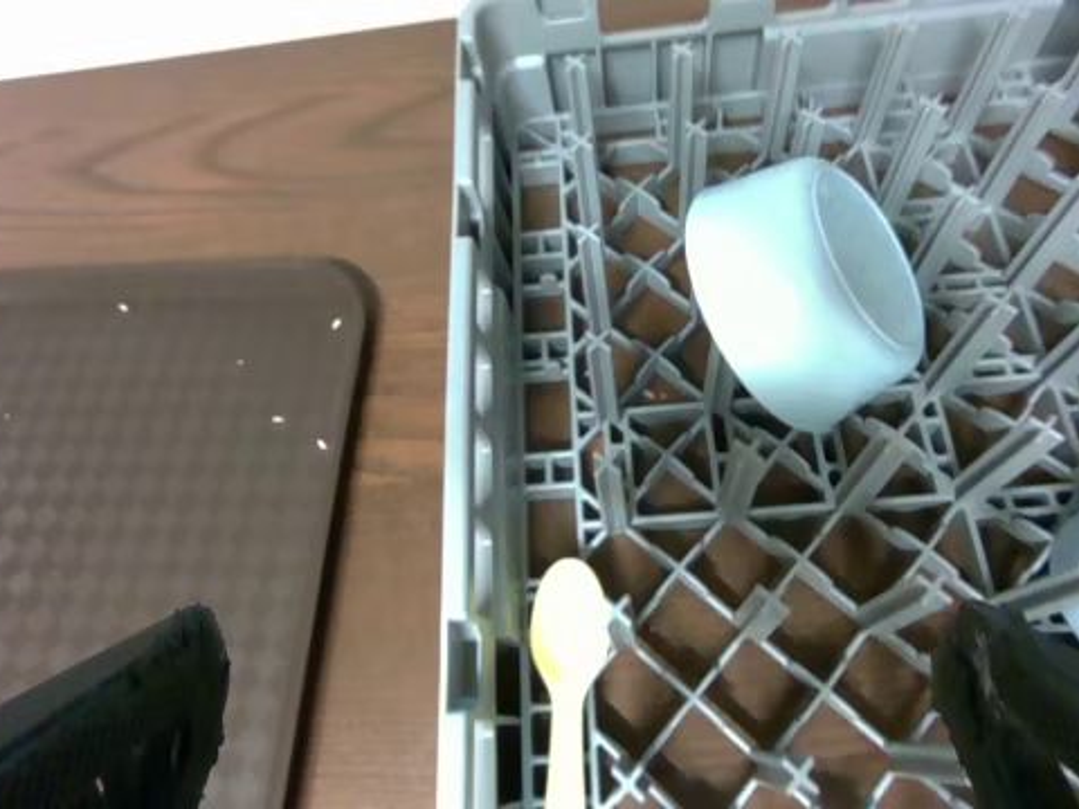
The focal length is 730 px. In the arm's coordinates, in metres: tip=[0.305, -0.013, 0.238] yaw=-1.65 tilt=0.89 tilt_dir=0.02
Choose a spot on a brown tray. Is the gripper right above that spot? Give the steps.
Brown tray: at (106, 405)
Where the gripper would land: (639, 733)
Error right in the picture ≈ -0.295 m
Error up in the picture ≈ 0.167 m
Picture right, in the arm's axes = (cos(yaw), sin(yaw)) = (cos(-1.65), sin(-1.65)) = (-0.079, -0.997)
Picture up, in the arm's axes = (-sin(yaw), cos(yaw)) = (0.997, -0.079)
Move = error right * picture right + error up * picture up = -0.295 * (-0.079, -0.997) + 0.167 * (0.997, -0.079) = (0.190, 0.281) m
New position = tip + move = (0.305, -0.013) + (0.190, 0.281) = (0.495, 0.268) m
Length of the move = sqrt(0.190^2 + 0.281^2) = 0.339 m
Lined up (within 0.02 m)? 0.339 >= 0.02, so no
